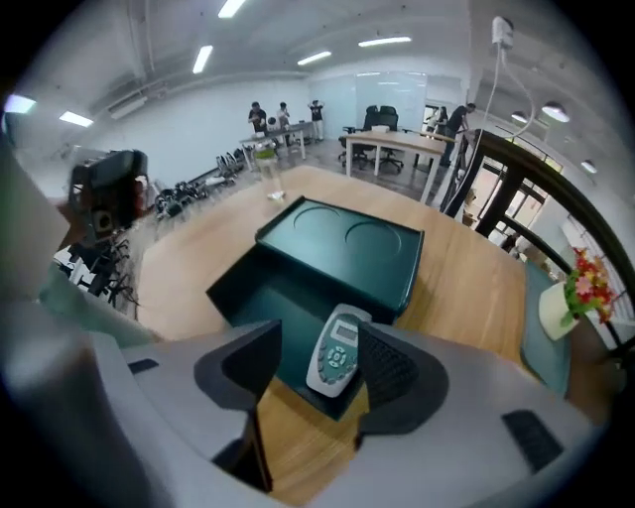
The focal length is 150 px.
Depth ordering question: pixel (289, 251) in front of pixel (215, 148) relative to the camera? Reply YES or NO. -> YES
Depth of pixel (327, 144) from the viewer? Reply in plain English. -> 170 inches.
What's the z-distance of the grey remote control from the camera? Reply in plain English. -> Around 6 inches.
